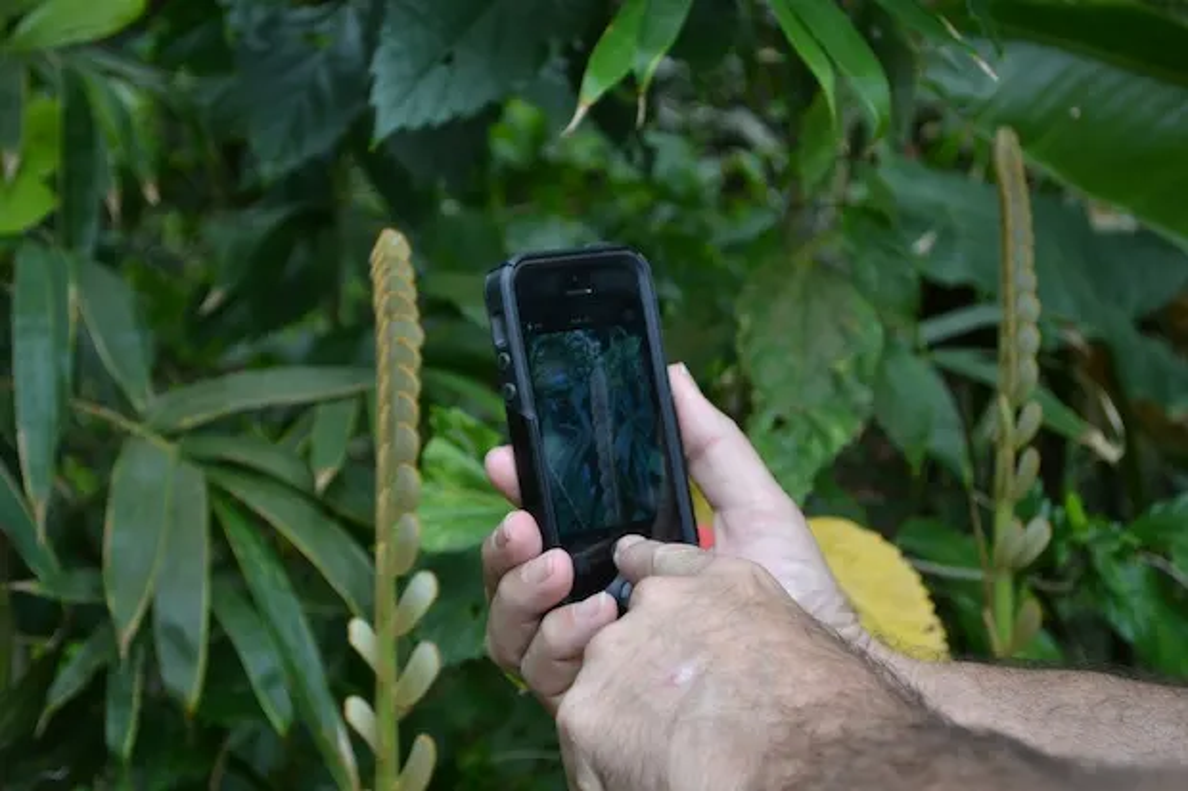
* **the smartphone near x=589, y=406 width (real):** 0.06 m
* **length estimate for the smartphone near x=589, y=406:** 0.13 m
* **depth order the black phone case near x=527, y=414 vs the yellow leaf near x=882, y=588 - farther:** the yellow leaf
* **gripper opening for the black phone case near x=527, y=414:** 0.06 m
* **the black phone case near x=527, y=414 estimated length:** 0.13 m
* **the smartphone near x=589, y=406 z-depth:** 0.75 m
